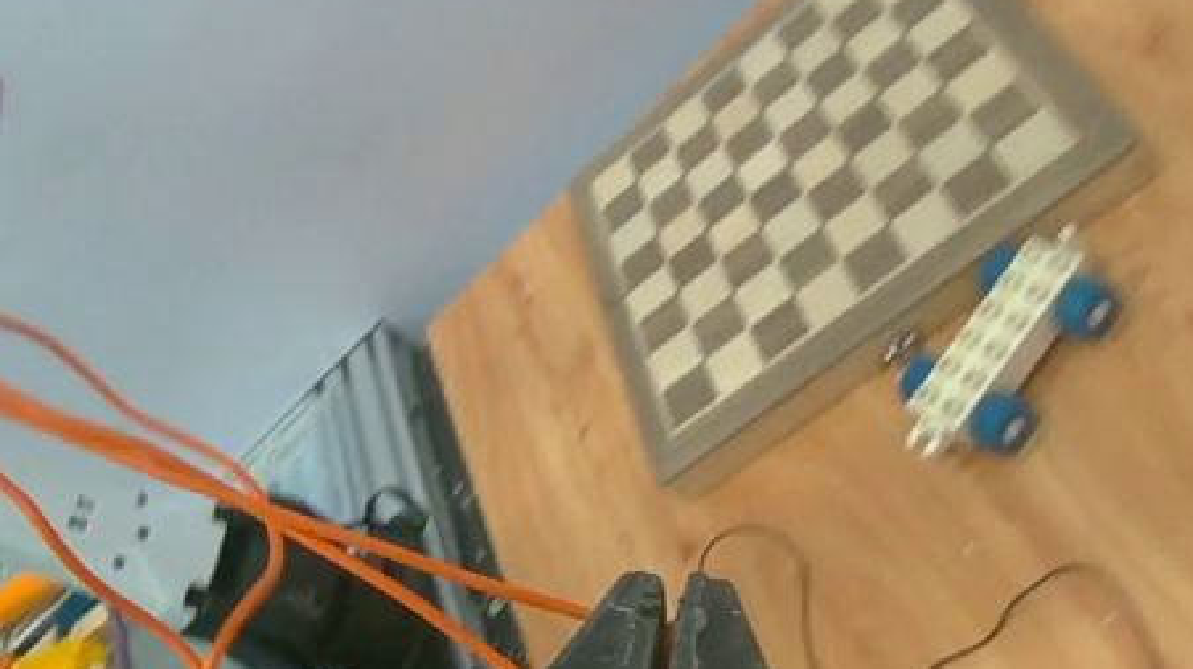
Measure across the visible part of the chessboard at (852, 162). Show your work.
Actual size ≈ 28.8 cm
Edges: (614, 330), (1042, 29)
Size in pixels = √((1042 - 614)² + (330 - 29)²) = 523 px
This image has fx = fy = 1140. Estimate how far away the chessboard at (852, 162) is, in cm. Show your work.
Depth = focal length · actual size / size in pixels = 1140 · 28.8 / 523 = 62.8 cm
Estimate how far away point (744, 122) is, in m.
0.696
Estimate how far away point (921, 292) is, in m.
0.552
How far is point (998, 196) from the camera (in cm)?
54.9
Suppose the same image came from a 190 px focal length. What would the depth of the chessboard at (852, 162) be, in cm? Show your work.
Depth = focal length · actual size / size in pixels = 190 · 28.8 / 523 = 10.5 cm
